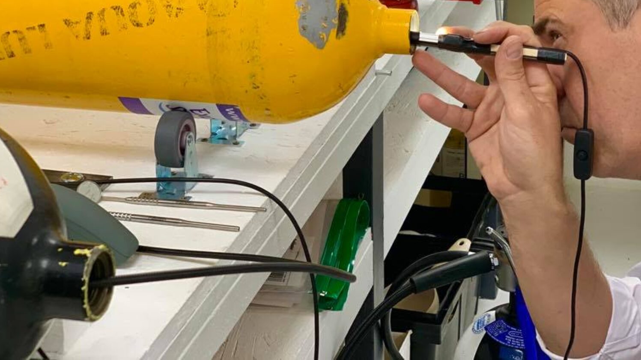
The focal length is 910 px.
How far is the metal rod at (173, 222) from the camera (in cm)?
82.3
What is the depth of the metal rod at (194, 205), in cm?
86.2
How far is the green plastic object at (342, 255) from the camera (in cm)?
125.9
